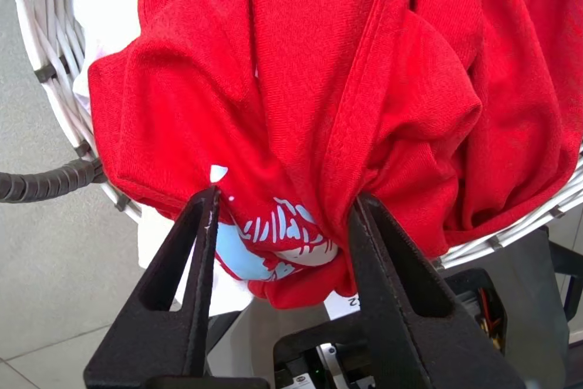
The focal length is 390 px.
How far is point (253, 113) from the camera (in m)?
0.13
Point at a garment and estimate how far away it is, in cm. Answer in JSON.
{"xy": [331, 100], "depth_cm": 12.5}
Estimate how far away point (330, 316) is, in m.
0.45
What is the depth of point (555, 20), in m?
0.15
